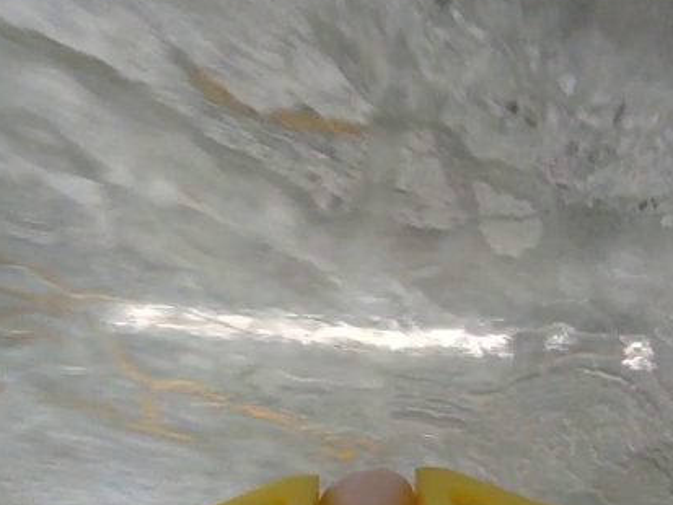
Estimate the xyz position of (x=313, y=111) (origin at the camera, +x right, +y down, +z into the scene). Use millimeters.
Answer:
(-4, -27, 124)

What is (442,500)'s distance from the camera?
0.079 m

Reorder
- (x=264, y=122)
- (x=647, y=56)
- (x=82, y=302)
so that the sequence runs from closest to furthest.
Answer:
1. (x=647, y=56)
2. (x=264, y=122)
3. (x=82, y=302)

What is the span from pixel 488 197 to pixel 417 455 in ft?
0.216

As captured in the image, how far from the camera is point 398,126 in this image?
0.397 feet

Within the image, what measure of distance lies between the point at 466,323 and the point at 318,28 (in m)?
0.066

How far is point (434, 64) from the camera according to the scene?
0.115 meters

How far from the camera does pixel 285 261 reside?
5.42 inches

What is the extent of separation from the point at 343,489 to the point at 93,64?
0.317 ft

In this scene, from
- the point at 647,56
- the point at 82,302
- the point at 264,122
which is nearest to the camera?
the point at 647,56

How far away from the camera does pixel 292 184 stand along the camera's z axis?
13.1cm

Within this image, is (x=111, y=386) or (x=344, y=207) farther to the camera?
(x=111, y=386)

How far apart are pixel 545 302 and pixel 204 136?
7.7cm

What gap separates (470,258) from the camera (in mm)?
128

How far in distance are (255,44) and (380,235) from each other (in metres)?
0.044

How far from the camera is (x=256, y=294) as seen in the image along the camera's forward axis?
0.143m

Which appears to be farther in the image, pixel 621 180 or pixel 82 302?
pixel 82 302

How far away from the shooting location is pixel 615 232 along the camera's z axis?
0.119m

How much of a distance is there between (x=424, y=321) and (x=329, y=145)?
42 millimetres

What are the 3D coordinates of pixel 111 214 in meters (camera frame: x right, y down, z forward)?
(-0.050, -0.008, 0.143)

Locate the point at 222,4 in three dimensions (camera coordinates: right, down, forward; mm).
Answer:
(-21, -46, 120)

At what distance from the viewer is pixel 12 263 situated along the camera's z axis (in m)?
0.155

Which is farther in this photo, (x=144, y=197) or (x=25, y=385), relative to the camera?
(x=25, y=385)
